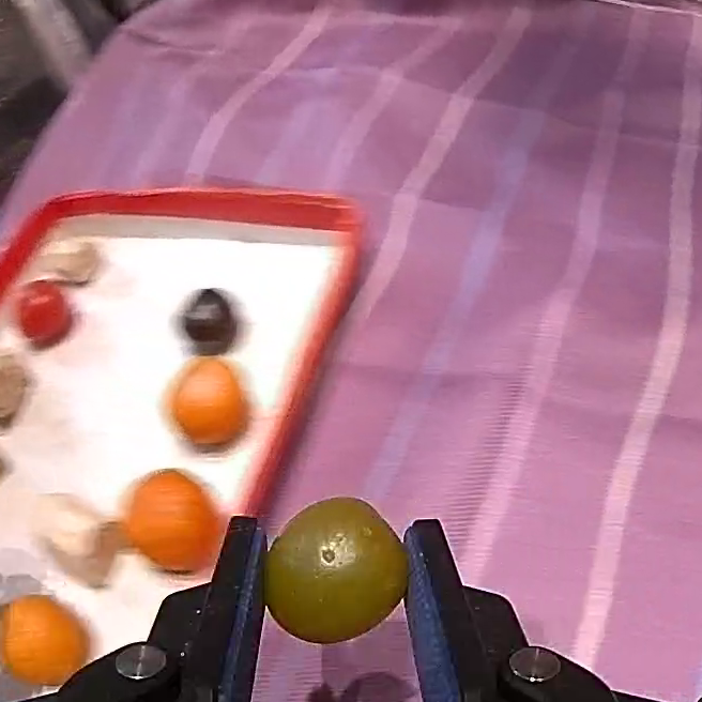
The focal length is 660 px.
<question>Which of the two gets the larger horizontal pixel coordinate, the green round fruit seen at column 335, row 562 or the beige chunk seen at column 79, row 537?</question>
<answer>The green round fruit.</answer>
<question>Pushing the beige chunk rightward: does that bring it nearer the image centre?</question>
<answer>Yes.</answer>
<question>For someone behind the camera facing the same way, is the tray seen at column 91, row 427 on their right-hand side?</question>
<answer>No.</answer>
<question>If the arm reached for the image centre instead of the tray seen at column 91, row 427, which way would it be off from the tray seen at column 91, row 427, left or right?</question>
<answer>Right.</answer>
